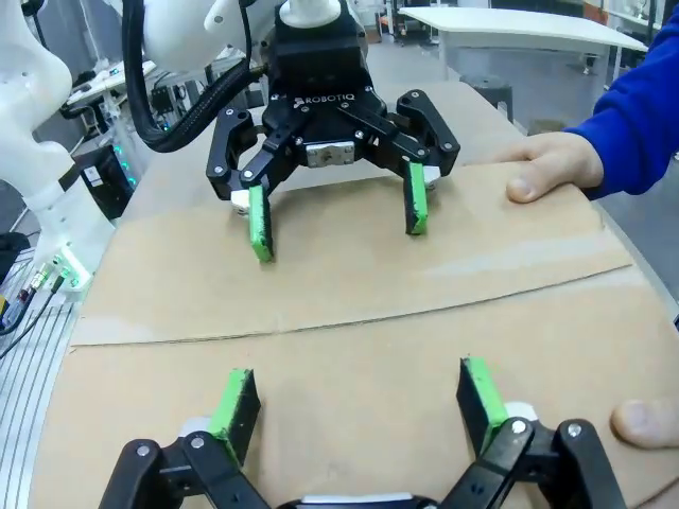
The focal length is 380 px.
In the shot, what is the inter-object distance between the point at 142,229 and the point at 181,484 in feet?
0.61

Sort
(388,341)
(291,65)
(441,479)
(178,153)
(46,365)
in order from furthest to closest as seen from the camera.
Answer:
(178,153)
(46,365)
(291,65)
(388,341)
(441,479)

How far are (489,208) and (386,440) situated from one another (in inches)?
6.55

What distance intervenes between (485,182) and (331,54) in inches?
5.34

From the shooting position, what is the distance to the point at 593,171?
0.25 meters

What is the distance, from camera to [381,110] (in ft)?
0.78

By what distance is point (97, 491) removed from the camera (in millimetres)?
117

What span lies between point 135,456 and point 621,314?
0.662 feet

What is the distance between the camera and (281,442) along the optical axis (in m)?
0.13

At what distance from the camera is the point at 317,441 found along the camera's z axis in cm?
13.1

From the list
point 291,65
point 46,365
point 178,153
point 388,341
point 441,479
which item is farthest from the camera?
point 178,153

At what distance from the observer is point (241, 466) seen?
4.42 inches

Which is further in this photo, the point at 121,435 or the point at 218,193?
the point at 218,193

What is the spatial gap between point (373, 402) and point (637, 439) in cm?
10.9

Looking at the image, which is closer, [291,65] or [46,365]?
[291,65]

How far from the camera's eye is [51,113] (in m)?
0.47

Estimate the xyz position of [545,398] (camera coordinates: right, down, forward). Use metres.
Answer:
(0.080, 0.053, 0.128)

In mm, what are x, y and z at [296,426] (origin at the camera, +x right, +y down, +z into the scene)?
(-16, 62, 136)

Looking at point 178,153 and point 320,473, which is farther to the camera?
point 178,153

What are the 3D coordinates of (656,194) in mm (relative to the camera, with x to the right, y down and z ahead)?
(1842, -397, 1677)

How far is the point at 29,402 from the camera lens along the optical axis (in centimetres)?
41.4

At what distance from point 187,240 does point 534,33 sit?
4.810 ft

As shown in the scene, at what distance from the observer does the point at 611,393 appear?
123 mm
